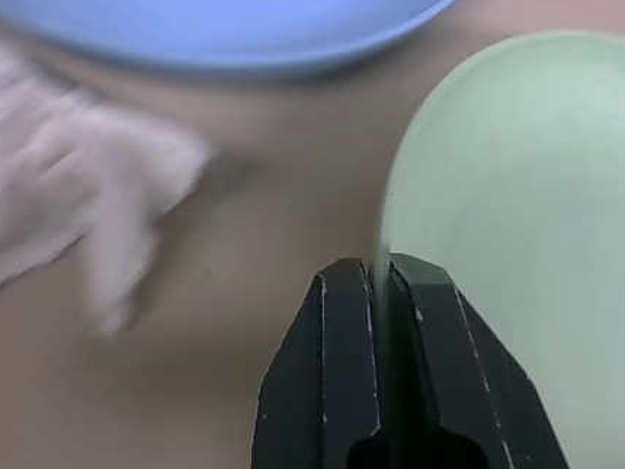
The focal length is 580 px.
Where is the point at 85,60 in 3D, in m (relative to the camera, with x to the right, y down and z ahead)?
(-0.058, -0.044, 0.143)

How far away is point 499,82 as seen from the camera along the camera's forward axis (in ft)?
0.476

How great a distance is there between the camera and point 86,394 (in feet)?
0.381

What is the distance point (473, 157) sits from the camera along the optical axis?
141 millimetres

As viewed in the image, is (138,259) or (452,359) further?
(138,259)

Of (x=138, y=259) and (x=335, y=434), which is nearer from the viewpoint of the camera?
(x=335, y=434)

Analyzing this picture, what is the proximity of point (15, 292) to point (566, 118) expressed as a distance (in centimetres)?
14.5

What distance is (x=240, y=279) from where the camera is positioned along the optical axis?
13.2 centimetres

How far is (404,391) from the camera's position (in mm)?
76

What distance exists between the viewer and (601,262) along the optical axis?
0.147m

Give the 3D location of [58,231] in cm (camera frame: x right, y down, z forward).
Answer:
(-5.5, -0.1, 12.2)

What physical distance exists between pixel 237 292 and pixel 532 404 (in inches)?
2.97

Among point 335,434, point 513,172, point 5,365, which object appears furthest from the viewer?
point 513,172

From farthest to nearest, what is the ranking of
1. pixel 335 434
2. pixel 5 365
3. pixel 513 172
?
1. pixel 513 172
2. pixel 5 365
3. pixel 335 434

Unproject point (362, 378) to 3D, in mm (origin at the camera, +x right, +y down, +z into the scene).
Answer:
(6, 17, 68)

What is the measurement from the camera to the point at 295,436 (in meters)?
0.063

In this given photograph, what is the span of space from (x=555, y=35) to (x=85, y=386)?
0.142m

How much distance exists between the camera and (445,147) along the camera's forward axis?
13.6cm

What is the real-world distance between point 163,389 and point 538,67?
0.400 feet

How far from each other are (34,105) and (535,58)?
12.3cm

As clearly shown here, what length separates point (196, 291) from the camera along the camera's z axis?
128 millimetres

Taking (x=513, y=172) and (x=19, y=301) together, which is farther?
(x=513, y=172)

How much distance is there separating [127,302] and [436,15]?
11.9 cm
